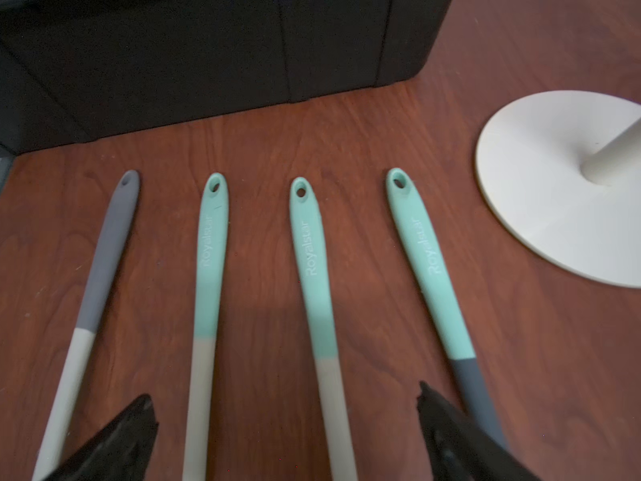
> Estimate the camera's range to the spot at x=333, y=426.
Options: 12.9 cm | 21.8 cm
12.9 cm
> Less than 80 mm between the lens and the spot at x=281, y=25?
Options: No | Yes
No
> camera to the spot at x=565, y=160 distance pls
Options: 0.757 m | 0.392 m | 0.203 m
0.203 m
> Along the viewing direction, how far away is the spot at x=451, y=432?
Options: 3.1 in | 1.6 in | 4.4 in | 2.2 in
3.1 in
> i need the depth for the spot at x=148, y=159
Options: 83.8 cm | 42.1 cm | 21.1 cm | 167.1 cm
21.1 cm
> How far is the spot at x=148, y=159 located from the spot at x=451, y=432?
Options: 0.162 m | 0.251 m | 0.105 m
0.251 m
